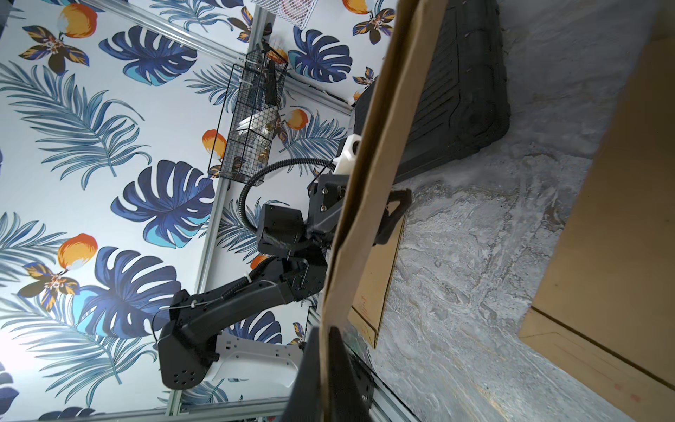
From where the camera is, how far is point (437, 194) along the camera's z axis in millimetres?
466

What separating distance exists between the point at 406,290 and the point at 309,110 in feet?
2.283

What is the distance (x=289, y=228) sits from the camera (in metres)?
0.372

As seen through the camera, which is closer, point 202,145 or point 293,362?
point 293,362

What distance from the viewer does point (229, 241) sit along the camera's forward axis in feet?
2.526

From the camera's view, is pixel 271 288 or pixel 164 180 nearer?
pixel 271 288

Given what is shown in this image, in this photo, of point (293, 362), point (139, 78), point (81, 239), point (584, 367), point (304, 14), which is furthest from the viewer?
point (139, 78)

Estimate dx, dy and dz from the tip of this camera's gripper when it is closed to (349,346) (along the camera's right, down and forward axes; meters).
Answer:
(0.060, 0.294, 0.528)

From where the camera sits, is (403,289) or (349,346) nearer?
(403,289)

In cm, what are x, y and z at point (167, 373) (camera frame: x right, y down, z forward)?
(-25.5, 24.8, 37.6)

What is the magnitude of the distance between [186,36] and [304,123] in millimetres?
428

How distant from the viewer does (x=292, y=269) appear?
39.7cm

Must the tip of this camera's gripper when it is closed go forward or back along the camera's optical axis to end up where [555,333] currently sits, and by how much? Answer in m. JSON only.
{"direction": "forward", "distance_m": 0.177}

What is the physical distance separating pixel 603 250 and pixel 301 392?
359 mm

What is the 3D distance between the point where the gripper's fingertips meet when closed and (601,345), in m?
0.326

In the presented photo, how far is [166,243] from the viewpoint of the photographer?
0.687 metres

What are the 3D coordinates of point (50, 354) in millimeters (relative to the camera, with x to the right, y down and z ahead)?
(-679, 340, 579)

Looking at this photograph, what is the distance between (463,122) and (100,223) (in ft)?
2.855

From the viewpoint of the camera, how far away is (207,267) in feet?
2.332

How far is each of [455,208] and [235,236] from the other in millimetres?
646

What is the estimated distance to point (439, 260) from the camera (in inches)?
16.93

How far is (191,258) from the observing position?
712 millimetres

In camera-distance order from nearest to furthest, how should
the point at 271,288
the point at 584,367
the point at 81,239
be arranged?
the point at 584,367 → the point at 271,288 → the point at 81,239

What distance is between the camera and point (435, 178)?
0.478m

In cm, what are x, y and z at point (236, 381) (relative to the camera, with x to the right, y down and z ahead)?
(-28.8, 51.9, 75.1)

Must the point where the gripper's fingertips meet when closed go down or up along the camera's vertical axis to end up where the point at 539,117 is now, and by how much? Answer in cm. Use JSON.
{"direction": "up", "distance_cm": 16.9}

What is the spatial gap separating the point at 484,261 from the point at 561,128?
0.193m
